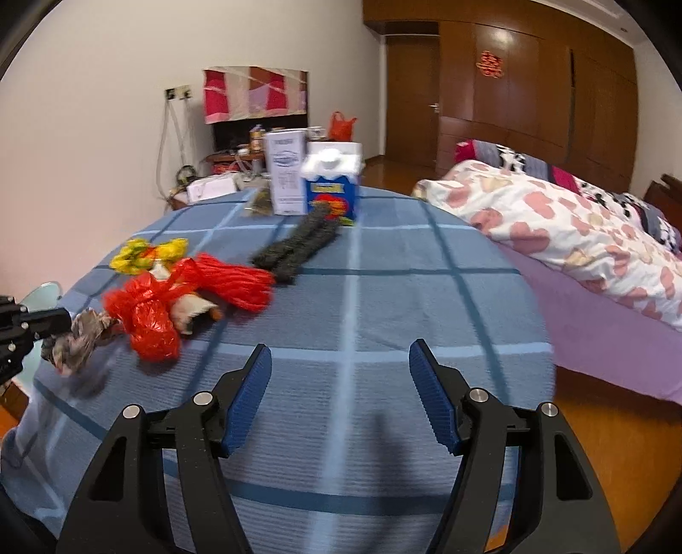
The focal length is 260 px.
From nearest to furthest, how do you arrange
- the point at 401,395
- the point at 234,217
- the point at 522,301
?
1. the point at 401,395
2. the point at 522,301
3. the point at 234,217

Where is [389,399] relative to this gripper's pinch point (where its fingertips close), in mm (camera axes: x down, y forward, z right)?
(38, 20, 31)

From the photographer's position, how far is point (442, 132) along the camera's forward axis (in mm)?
2749

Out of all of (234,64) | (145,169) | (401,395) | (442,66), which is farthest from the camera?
(442,66)

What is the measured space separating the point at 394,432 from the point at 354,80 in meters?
3.557

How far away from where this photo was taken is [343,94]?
2.504 metres

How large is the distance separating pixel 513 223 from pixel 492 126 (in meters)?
2.736

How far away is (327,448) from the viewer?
4.88 inches

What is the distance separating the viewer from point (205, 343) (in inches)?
7.53

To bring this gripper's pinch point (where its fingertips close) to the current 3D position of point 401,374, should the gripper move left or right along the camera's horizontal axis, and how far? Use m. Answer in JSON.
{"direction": "right", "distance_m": 0.042}

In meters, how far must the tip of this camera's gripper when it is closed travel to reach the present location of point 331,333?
0.071

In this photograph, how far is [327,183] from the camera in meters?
0.332

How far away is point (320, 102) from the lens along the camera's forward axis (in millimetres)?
2229

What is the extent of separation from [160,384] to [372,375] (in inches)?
6.22

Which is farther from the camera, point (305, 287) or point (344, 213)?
point (344, 213)

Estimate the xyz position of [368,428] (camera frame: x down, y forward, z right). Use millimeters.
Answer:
(86, 133, 18)

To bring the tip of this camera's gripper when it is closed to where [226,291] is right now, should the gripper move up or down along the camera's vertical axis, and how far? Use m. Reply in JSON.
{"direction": "up", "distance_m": 0.026}

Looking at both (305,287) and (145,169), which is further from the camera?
(145,169)

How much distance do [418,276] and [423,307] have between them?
0.151 ft

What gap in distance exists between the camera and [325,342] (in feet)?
0.631

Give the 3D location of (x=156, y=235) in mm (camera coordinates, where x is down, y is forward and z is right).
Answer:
(-72, 355, -298)

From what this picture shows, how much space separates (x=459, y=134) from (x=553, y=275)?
2869 millimetres

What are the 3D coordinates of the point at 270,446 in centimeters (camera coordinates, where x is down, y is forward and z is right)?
(9.5, 12.4, -3.8)

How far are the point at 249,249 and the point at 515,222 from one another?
24.97 inches

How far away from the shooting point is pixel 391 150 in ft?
12.164

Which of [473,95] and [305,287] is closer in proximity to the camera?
[305,287]

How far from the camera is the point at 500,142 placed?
234.1cm
